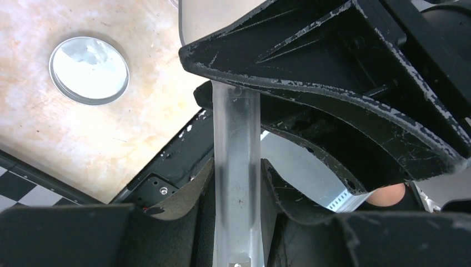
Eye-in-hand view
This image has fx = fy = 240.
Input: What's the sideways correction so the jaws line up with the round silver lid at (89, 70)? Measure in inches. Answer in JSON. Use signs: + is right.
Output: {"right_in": -7.5}
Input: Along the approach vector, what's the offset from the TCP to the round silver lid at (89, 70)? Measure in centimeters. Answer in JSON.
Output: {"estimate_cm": 17.2}
